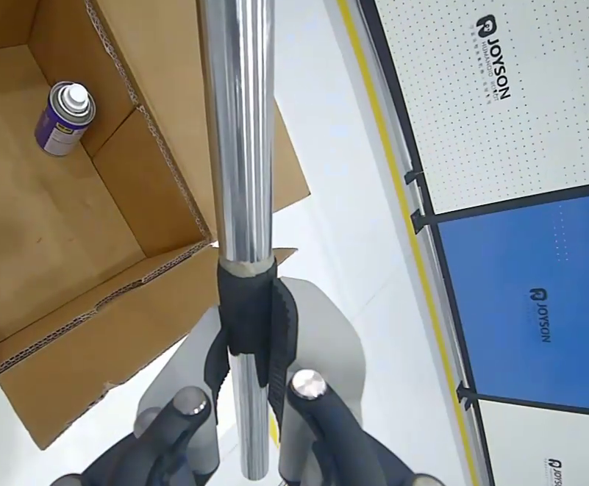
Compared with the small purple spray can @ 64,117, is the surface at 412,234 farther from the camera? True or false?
True
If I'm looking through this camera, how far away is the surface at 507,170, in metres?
About 2.2m
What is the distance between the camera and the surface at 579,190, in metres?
About 2.0m
